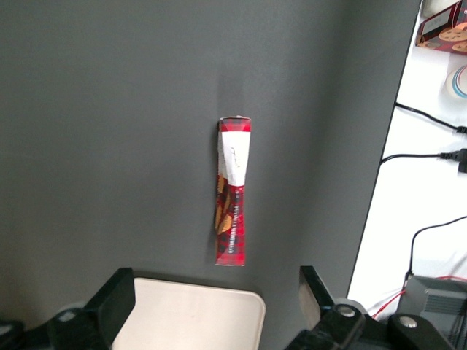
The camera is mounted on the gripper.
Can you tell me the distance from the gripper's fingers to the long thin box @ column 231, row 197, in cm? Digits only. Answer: 22.9
